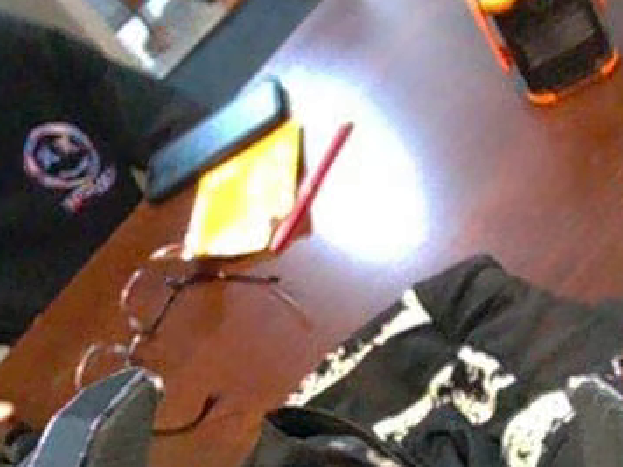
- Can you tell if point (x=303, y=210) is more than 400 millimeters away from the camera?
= yep
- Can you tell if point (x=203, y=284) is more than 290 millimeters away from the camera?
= yep
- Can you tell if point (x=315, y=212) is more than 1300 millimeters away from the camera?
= nope
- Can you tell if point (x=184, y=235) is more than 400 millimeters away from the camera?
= yep
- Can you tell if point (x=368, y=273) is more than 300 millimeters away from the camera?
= yep
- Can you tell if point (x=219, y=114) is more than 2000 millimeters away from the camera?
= nope
